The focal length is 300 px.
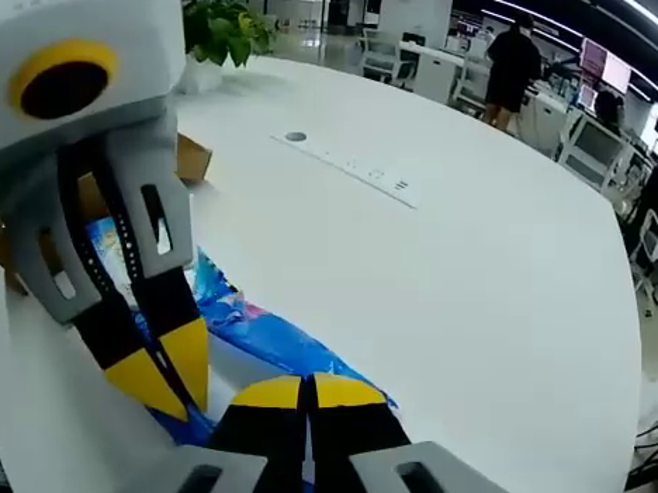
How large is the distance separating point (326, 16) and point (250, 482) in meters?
6.585

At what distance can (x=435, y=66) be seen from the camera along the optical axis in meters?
2.421

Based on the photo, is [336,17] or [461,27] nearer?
[461,27]

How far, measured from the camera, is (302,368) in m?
0.129

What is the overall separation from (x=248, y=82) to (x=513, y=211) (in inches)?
31.39

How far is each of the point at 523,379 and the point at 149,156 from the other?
1.063ft

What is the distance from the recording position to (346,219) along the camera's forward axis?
35.2 cm

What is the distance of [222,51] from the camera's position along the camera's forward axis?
0.608 metres

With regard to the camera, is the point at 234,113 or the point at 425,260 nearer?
the point at 425,260

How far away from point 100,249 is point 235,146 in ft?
0.977

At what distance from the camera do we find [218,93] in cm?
69.5

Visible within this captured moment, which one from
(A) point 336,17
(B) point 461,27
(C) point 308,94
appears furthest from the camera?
(A) point 336,17

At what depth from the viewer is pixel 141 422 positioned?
0.525 ft

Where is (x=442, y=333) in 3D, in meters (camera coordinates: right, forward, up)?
(0.105, 0.251, -0.080)

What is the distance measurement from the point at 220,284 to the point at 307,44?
5.874m

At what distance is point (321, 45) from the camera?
15.237 feet

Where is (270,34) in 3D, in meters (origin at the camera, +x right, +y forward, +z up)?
(-0.160, 0.700, 0.629)

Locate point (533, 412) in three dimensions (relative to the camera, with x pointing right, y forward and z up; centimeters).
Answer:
(19.1, 19.1, -15.0)

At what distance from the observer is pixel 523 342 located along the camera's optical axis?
0.810 feet

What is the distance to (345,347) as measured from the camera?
0.767 feet

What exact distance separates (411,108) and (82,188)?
0.760 m

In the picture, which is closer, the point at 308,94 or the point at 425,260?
the point at 425,260

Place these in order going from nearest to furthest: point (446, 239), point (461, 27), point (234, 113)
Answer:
1. point (446, 239)
2. point (234, 113)
3. point (461, 27)
